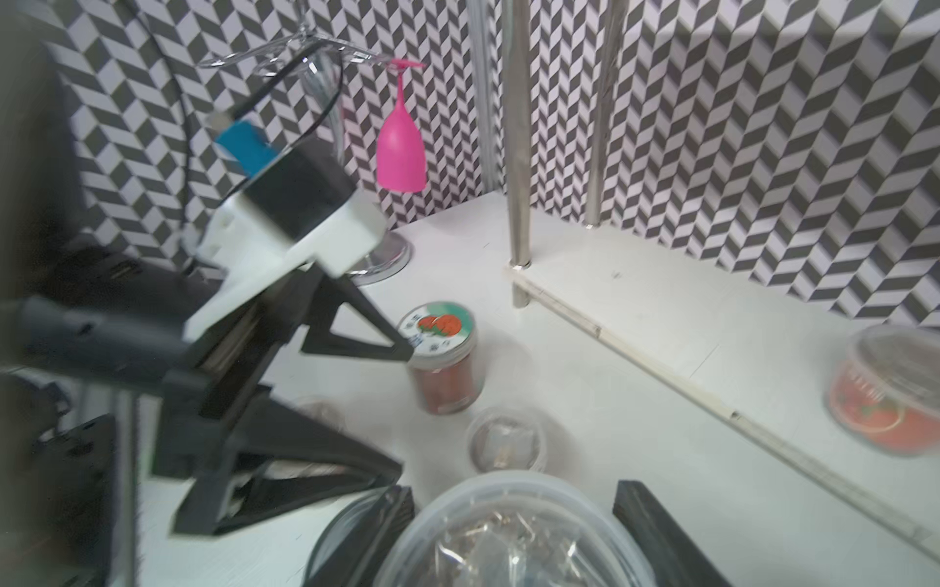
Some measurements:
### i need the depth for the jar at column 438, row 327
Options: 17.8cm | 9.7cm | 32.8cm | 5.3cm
32.8cm

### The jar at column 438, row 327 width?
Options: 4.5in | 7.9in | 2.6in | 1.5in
2.6in

